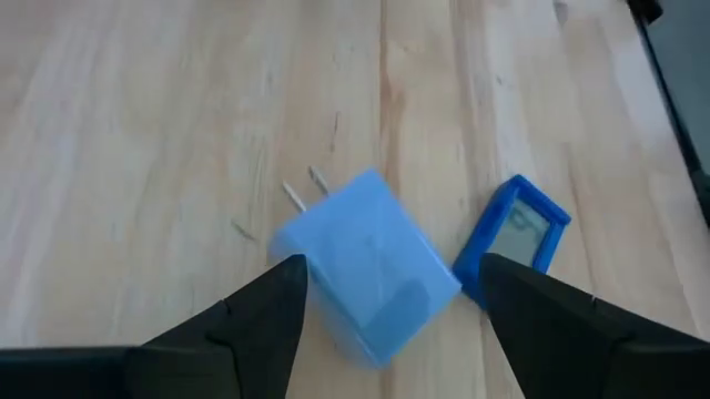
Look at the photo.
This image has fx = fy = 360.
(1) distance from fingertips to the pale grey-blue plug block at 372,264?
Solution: 1.3 centimetres
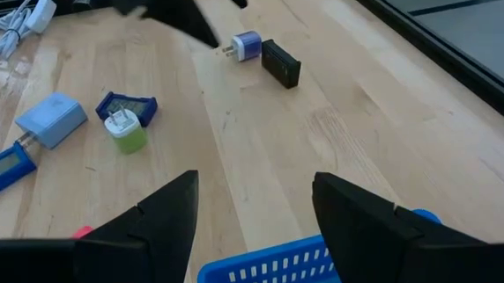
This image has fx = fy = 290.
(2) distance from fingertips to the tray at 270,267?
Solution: 9.7 centimetres
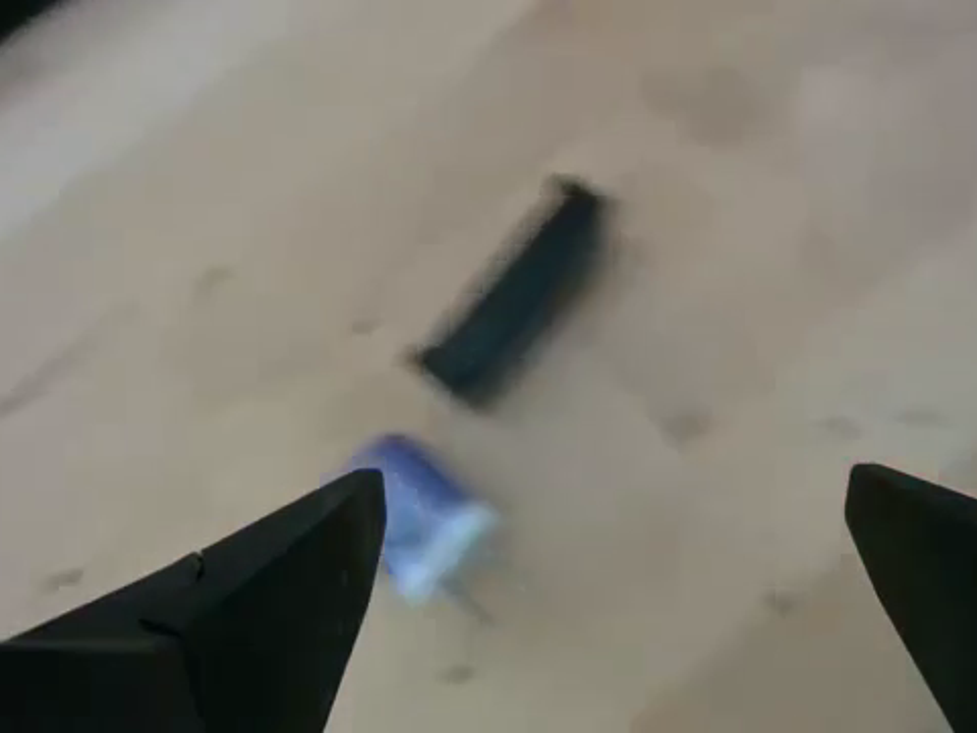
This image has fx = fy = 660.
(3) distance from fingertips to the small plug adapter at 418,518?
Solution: 6.2 centimetres
